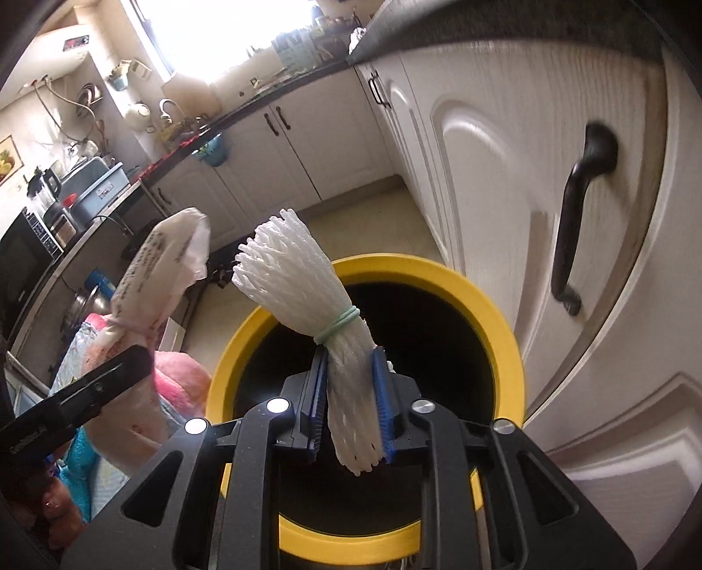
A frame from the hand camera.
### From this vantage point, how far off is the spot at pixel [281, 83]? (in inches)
About 38.3 inches.

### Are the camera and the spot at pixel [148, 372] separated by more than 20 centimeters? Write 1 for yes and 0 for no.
0

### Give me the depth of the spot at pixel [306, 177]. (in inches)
About 49.5 inches.

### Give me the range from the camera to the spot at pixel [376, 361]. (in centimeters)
About 10.8 centimeters.

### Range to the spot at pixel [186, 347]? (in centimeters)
About 116.8 centimeters.

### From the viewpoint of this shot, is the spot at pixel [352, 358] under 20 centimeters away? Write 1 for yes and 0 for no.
1

